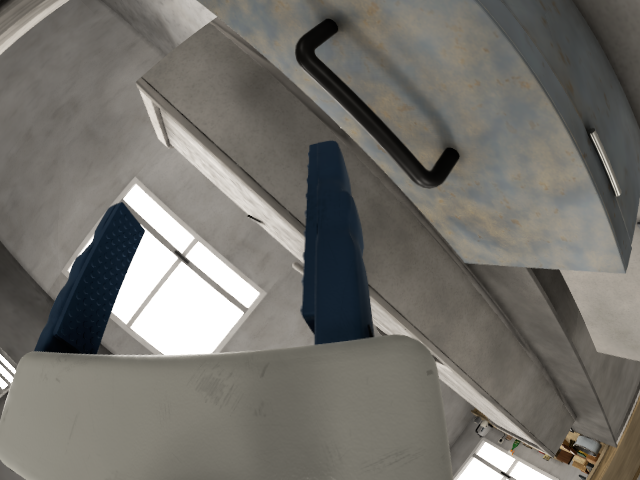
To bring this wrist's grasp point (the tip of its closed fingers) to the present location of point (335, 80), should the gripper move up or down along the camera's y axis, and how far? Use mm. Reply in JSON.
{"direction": "up", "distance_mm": 64}

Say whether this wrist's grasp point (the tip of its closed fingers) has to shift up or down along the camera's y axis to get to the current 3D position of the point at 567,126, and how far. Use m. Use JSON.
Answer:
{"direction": "up", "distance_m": 0.029}

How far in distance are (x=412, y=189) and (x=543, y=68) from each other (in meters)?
0.17

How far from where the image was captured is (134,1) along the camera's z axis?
7.498 feet

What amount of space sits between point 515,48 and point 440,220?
195mm

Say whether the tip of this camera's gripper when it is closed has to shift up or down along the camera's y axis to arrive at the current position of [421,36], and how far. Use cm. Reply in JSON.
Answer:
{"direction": "up", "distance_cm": 8.0}

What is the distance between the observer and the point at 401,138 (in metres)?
0.24

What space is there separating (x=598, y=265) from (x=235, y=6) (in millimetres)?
344

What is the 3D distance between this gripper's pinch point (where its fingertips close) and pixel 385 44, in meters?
0.10

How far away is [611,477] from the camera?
1062mm

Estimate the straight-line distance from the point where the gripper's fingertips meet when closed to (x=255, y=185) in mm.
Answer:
413

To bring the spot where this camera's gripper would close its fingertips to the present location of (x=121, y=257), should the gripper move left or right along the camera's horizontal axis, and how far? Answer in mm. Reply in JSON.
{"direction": "left", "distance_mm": 92}

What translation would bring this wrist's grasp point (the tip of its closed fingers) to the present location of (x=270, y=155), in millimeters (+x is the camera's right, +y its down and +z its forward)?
(-80, -110, 404)

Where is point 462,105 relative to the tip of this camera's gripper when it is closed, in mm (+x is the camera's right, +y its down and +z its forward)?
(86, -50, 40)

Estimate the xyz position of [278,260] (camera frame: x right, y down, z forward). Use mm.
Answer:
(-428, 211, 3413)

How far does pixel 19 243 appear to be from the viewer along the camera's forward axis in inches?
96.60

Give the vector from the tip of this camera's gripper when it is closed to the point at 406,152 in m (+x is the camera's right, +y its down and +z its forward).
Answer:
(0.055, -0.024, 0.062)

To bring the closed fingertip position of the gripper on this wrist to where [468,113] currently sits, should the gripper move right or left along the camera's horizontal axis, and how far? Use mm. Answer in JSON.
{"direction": "right", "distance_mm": 91}

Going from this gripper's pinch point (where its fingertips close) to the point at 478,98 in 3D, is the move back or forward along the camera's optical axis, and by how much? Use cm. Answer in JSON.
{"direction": "forward", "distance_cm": 2.8}

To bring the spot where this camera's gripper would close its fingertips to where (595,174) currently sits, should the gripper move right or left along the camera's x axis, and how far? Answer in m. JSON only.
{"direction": "right", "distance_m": 0.161}
